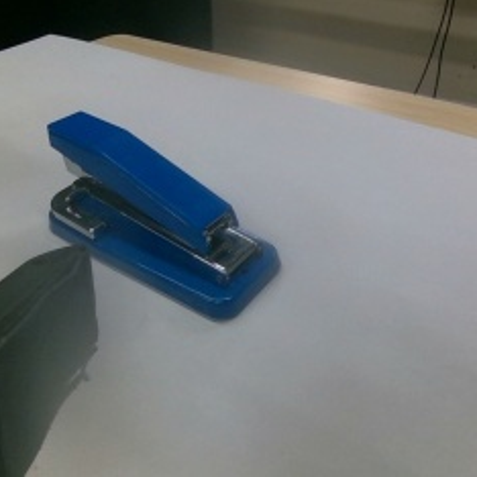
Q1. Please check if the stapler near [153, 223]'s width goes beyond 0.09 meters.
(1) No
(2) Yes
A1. (1)

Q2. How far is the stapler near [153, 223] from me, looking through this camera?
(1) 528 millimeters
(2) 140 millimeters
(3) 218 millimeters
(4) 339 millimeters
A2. (3)

